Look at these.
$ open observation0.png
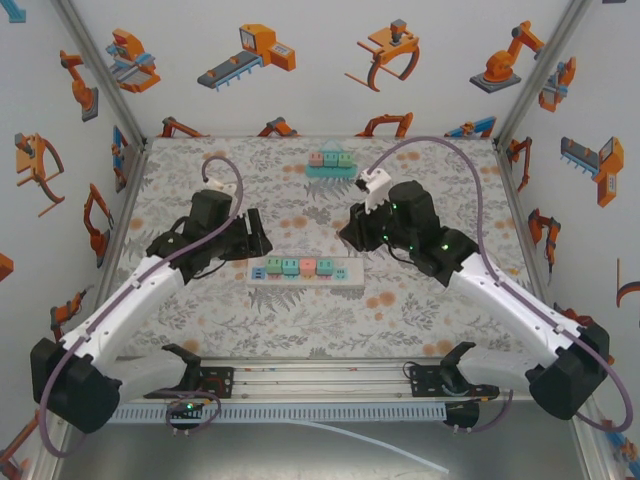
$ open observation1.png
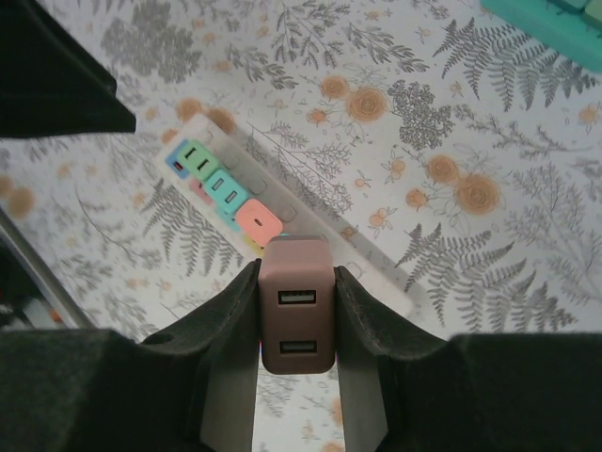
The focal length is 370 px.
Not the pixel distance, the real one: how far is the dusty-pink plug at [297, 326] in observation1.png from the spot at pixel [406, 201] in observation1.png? Approx. 0.275 meters.
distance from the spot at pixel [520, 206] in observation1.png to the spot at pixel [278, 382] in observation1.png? Approx. 0.286 meters.
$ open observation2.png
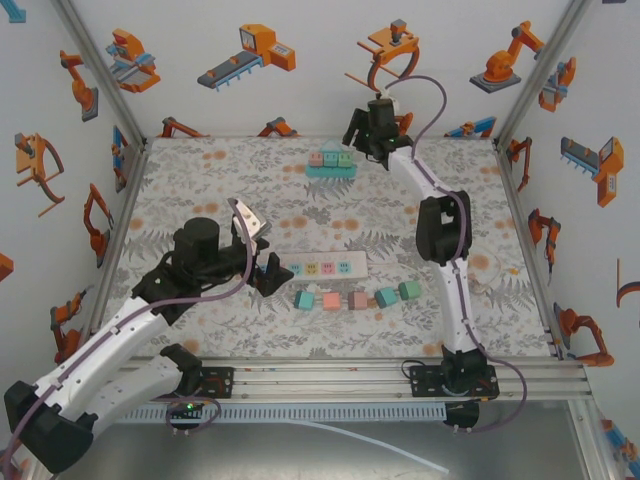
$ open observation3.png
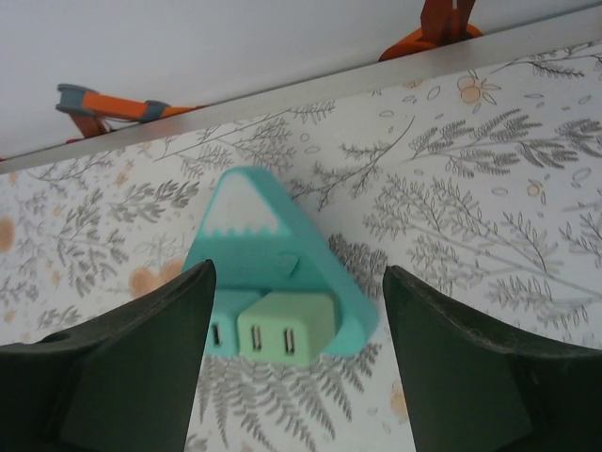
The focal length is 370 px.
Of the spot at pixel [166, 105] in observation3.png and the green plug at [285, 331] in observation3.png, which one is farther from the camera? The spot at pixel [166, 105] in observation3.png.
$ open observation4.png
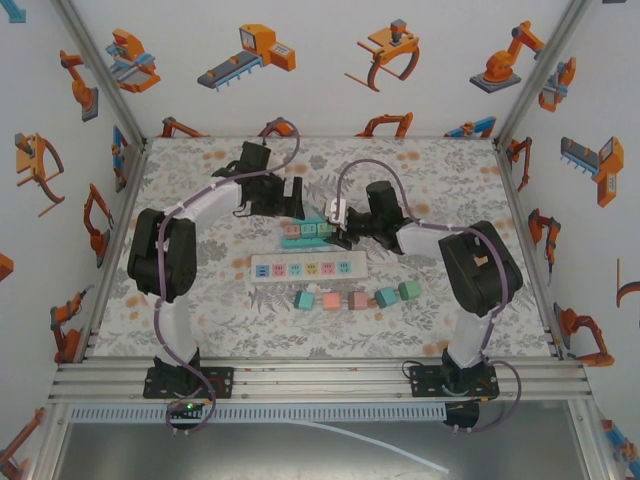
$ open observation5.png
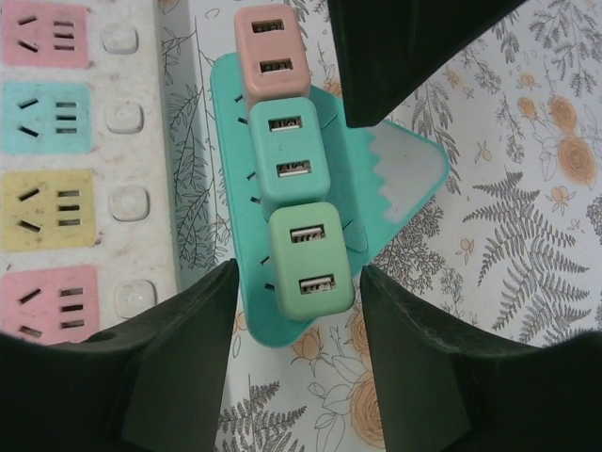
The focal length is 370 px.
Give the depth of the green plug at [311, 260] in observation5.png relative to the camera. Approx. 0.129 meters.
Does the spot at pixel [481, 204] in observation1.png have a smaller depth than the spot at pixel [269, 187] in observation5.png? No.
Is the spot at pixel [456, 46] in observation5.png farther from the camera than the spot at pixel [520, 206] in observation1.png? No.
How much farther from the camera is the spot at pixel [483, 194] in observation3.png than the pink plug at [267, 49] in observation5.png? 0.073 meters.
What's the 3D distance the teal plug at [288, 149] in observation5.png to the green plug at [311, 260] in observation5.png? Approx. 0.042 meters.
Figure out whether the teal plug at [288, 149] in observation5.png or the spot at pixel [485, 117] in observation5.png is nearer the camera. The teal plug at [288, 149] in observation5.png.
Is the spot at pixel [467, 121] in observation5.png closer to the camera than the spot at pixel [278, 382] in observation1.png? Yes.
